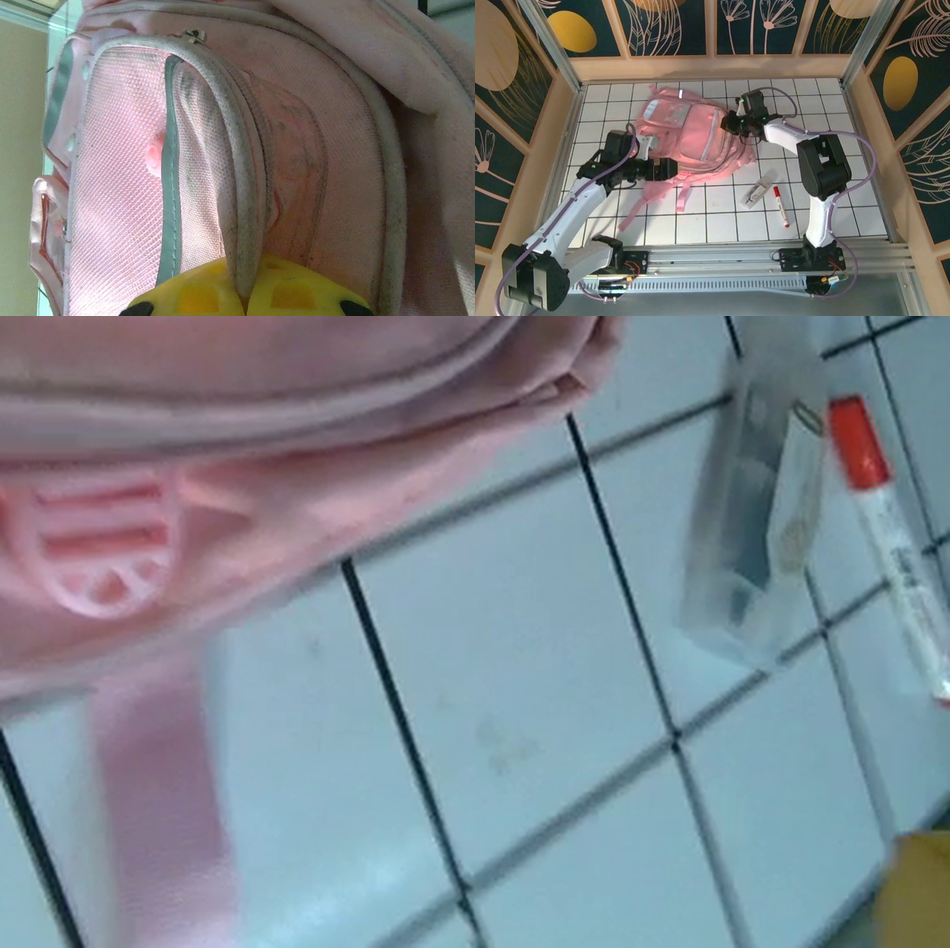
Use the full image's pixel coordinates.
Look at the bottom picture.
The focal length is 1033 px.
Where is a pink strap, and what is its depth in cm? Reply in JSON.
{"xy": [165, 842], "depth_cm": 24.1}
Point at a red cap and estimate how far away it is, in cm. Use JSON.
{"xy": [857, 441], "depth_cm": 41.8}
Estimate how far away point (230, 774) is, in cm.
25.4
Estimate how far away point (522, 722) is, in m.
0.311
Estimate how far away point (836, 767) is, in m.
0.400
